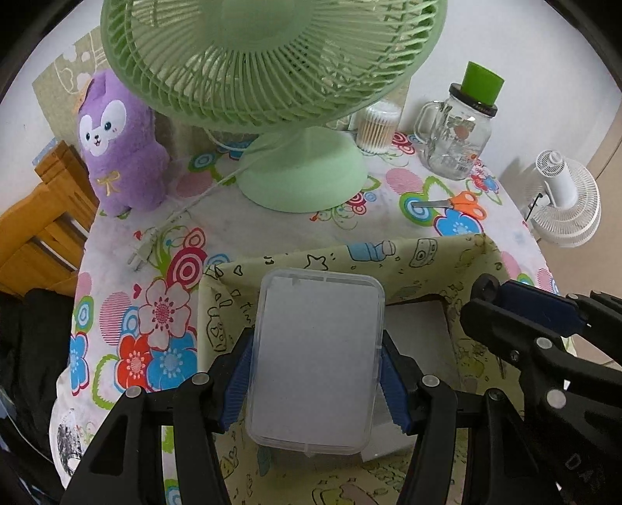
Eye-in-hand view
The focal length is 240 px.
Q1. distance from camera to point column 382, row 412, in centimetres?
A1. From where the picture was taken, point column 382, row 412 is about 16.1 centimetres away.

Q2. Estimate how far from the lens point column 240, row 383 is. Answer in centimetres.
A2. Point column 240, row 383 is at a depth of 8.5 centimetres.

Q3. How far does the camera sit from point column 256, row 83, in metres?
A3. Point column 256, row 83 is at a depth of 0.103 metres.

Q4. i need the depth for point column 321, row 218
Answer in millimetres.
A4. The camera sees point column 321, row 218 at a depth of 263 millimetres.

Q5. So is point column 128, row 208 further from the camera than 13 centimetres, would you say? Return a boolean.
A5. True

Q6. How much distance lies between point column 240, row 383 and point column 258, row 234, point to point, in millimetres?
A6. Between point column 240, row 383 and point column 258, row 234, the distance is 190 millimetres.

